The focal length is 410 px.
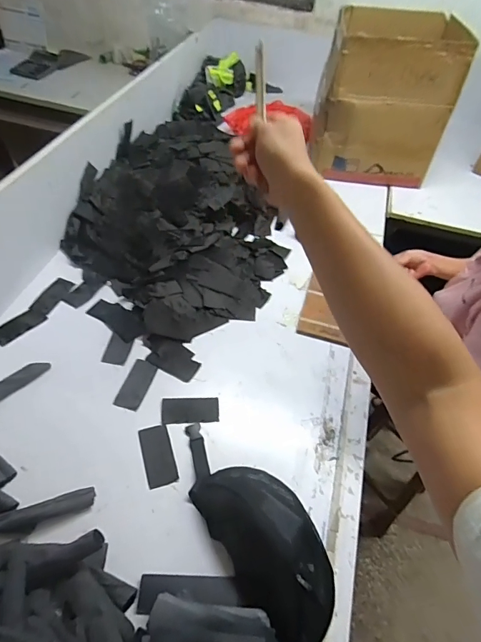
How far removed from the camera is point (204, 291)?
100.9 centimetres

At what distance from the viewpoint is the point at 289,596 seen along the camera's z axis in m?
0.615

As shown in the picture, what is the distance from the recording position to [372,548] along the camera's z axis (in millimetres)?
1397

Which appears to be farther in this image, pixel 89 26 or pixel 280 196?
pixel 89 26

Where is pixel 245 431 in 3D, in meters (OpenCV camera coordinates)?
(0.010, 0.227, 0.835)

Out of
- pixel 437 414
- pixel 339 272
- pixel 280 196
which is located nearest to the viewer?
pixel 437 414

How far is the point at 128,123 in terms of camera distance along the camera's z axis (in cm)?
127.7

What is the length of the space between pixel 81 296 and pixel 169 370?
326 mm

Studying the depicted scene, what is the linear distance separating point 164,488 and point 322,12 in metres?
1.991

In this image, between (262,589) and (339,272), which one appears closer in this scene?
(339,272)

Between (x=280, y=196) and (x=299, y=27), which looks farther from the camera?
(x=299, y=27)

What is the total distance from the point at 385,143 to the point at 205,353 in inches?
38.22

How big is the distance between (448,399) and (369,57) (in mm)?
1214

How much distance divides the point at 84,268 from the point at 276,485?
73.8 cm

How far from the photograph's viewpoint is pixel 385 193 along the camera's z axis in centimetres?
143.6

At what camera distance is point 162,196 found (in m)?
1.186

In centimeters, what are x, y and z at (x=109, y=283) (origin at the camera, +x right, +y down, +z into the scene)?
(-34.0, -9.7, 105.7)

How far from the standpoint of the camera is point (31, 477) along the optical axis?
73.7cm

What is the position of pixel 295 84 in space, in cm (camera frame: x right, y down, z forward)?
(26.9, -116.1, 200.0)

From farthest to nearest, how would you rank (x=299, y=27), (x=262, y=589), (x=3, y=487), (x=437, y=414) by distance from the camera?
1. (x=299, y=27)
2. (x=3, y=487)
3. (x=262, y=589)
4. (x=437, y=414)

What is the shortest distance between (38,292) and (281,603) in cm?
86.0

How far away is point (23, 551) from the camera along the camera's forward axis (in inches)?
24.77

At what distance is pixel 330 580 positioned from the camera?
0.660 m
